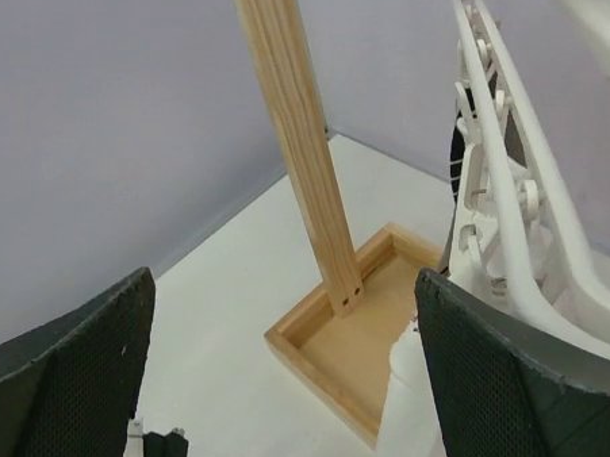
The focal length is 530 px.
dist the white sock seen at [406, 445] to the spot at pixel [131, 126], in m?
0.655 meters
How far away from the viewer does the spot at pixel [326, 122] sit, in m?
1.004 meters
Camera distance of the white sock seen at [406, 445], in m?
0.227 meters
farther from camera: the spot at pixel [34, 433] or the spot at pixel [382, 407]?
the spot at pixel [382, 407]
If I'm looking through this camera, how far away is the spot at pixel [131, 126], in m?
0.760 meters
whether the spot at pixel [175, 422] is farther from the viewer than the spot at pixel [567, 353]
yep
